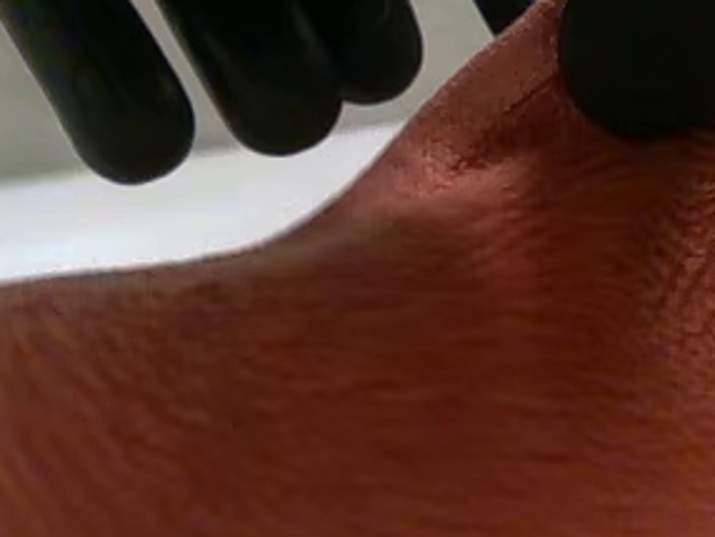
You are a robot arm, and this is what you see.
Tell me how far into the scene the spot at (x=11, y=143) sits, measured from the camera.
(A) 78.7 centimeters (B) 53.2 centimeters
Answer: (B)
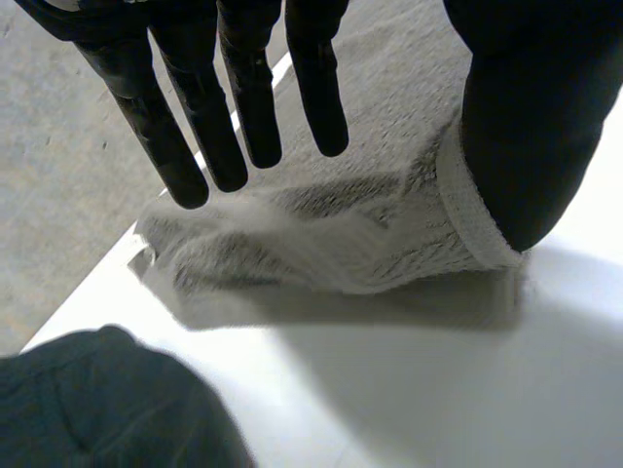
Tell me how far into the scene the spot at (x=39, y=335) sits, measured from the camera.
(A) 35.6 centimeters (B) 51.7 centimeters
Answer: (B)
